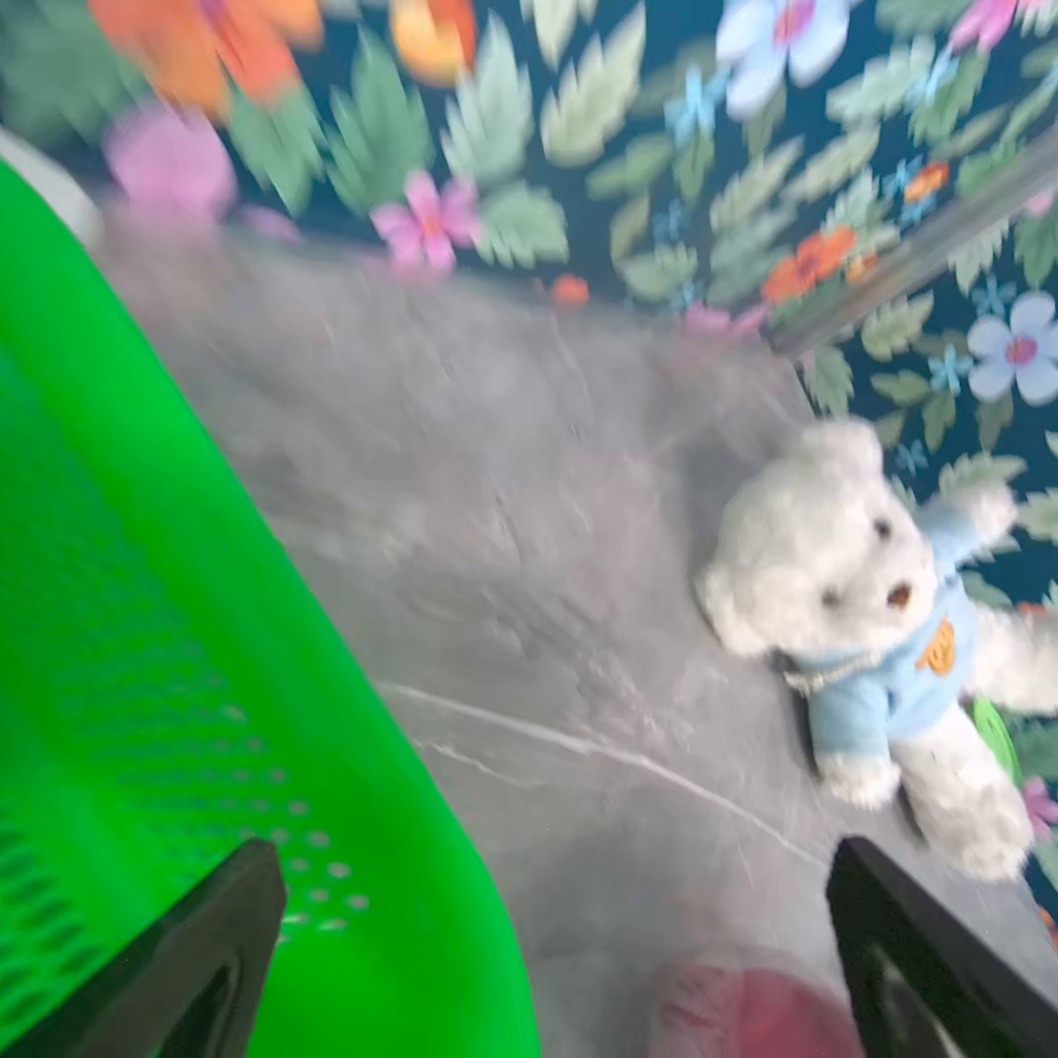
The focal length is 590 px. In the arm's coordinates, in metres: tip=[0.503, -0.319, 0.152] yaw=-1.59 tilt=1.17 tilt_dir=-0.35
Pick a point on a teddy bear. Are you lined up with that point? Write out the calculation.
Teddy bear: at (833, 582)
Going straight down, the gripper lands at: (460, 883)
Error right in the picture ≈ 0.233 m
Error up in the picture ≈ 0.154 m
Picture right, in the arm's axes = (cos(yaw), sin(yaw)) = (cos(-1.59), sin(-1.59)) = (-0.019, -1.000)
Picture up, in the arm's axes = (-sin(yaw), cos(yaw)) = (1.000, -0.019)
Move = error right × picture right + error up × picture up = 0.233 × (-0.019, -1.000) + 0.154 × (1.000, -0.019) = (0.150, -0.236) m
New position = tip + move = (0.503, -0.319) + (0.150, -0.236) = (0.653, -0.555) m
Length of the move = √(0.150² + (-0.236)²) = 0.280 m
Lined up (within 0.02 m)? 0.280 ≥ 0.02, so no
